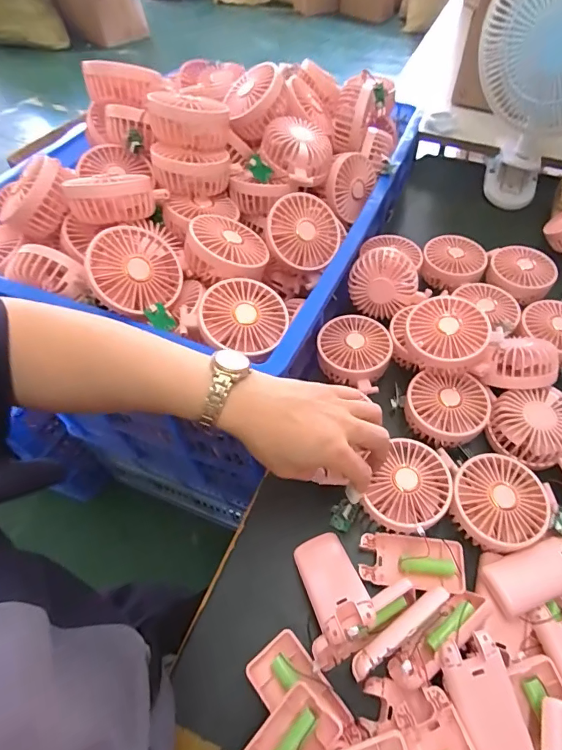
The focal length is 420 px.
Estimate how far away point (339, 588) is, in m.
0.345
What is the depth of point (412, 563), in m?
0.384
